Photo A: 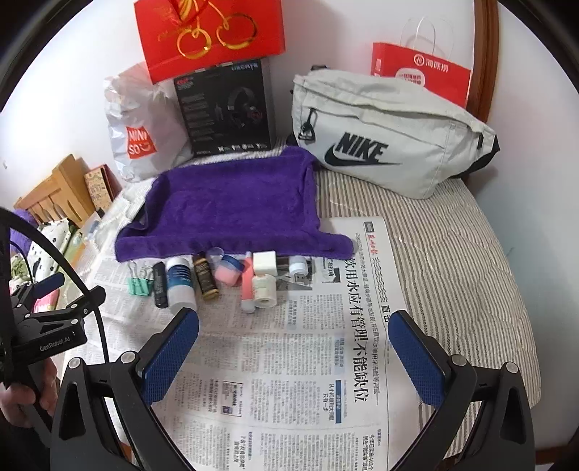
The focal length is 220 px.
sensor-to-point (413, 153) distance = 30.9 cm.
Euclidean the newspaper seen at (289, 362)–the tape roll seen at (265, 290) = 8.6 cm.
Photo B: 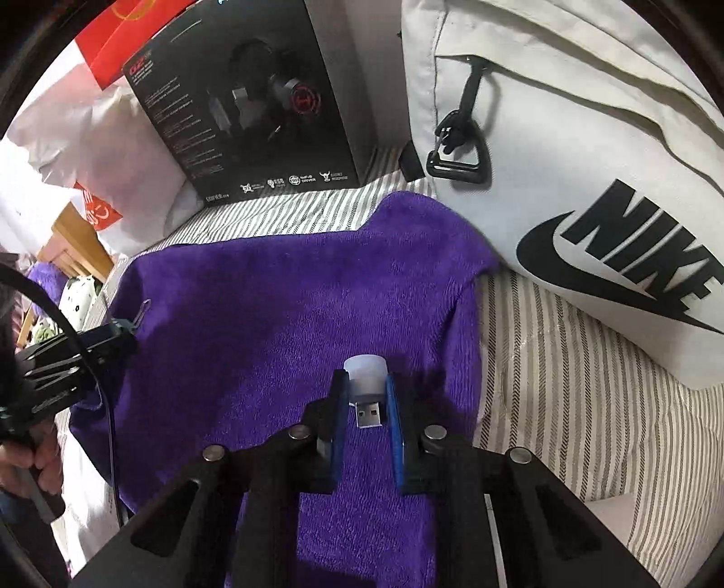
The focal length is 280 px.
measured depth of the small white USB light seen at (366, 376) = 11.7 cm.
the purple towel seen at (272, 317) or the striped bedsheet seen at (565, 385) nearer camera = The striped bedsheet.
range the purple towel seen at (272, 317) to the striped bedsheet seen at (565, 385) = 18.9 cm.
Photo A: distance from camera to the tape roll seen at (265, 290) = 24.8 cm.
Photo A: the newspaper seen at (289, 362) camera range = 21.4 cm.
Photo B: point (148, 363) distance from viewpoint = 18.7 cm.
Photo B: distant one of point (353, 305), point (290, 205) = Point (290, 205).
